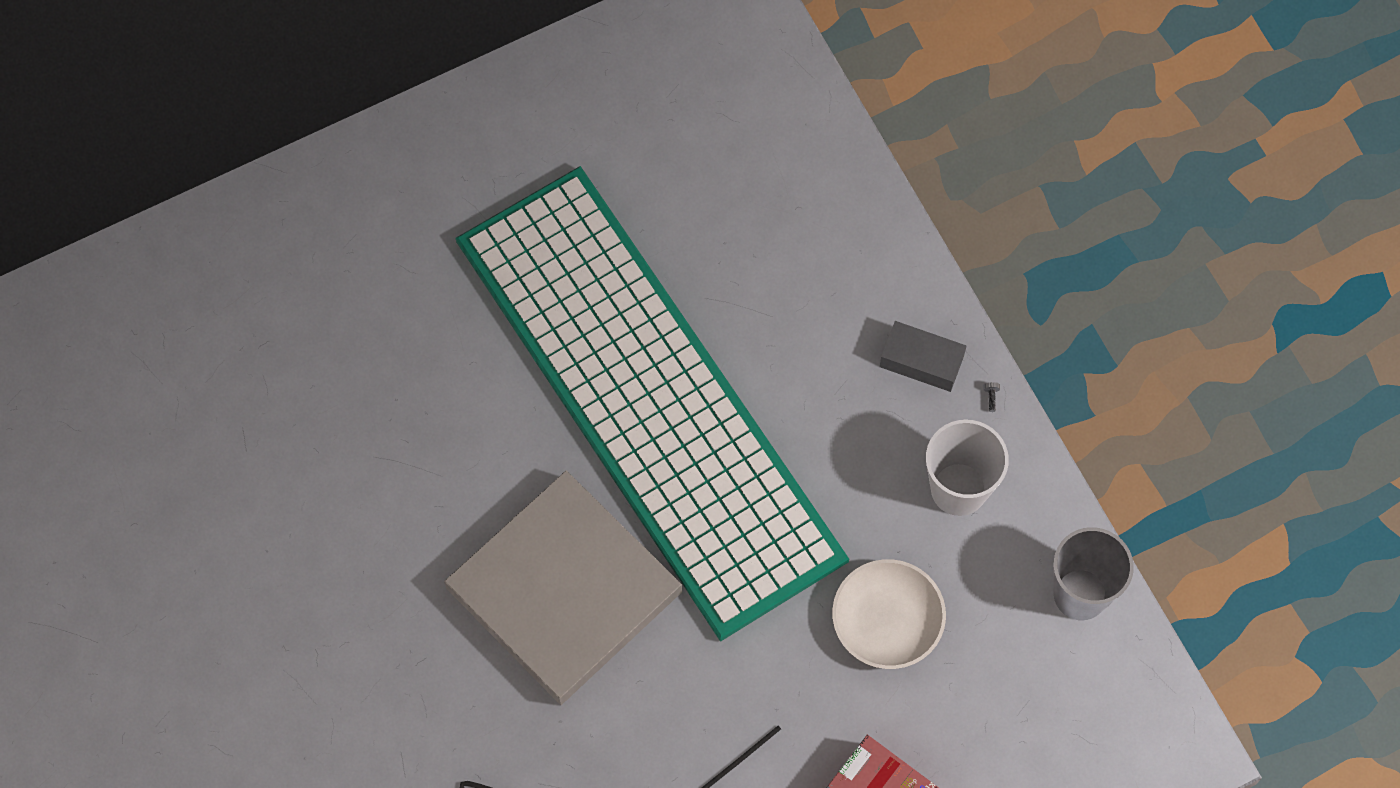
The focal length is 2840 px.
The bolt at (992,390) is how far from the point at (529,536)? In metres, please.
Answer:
0.42
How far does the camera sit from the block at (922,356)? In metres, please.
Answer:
2.45
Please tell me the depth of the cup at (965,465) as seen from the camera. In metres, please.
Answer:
2.44
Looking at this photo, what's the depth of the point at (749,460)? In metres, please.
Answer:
2.43
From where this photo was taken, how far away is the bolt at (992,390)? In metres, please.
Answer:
2.46
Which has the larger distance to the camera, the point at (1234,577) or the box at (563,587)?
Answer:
point at (1234,577)
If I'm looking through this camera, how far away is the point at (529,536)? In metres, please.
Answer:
2.40
